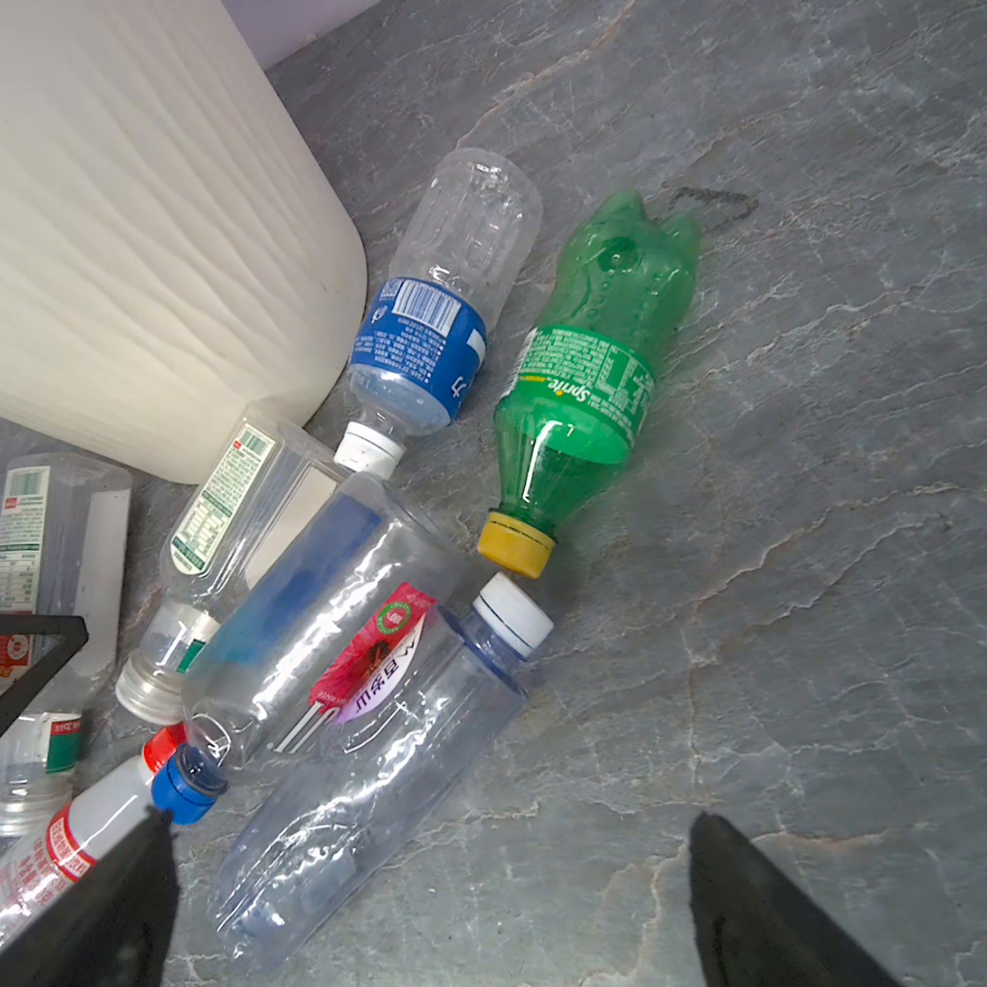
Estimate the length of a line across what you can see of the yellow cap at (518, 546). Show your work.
Actual size ≈ 2.9 cm
Edges: (482, 531), (548, 559)
Apparent size = √((548 - 482)² + (559 - 531)²) = 72 px
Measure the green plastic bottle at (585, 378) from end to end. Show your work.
Actual size ≈ 14.9 cm
Edges: (507, 567), (651, 220)
Apparent size = √((651 - 507)² + (567 - 220)²) = 376 px
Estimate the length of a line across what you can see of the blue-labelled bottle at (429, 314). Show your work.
Actual size ≈ 5.8 cm
Edges: (378, 291), (487, 340)
Apparent size = √((487 - 378)² + (340 - 291)²) = 120 px
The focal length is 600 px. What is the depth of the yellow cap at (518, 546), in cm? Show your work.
Depth = focal length × actual size / apparent size = 600 × 2.9 / 72 = 24.2 cm
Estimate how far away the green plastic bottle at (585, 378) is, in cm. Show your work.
Depth = focal length × actual size / apparent size = 600 × 14.9 / 376 = 23.8 cm
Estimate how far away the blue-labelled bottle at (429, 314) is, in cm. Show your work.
Depth = focal length × actual size / apparent size = 600 × 5.8 / 120 = 29.0 cm
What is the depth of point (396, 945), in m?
0.262
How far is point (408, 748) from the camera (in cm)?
23.2
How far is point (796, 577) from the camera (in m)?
0.239
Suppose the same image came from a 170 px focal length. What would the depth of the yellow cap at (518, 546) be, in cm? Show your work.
Depth = focal length × actual size / apparent size = 170 × 2.9 / 72 = 6.8 cm
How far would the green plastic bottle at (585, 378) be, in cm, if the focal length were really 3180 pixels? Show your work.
Depth = focal length × actual size / apparent size = 3180 × 14.9 / 376 = 126.0 cm
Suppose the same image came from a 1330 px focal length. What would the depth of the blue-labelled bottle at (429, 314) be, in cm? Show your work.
Depth = focal length × actual size / apparent size = 1330 × 5.8 / 120 = 64.3 cm
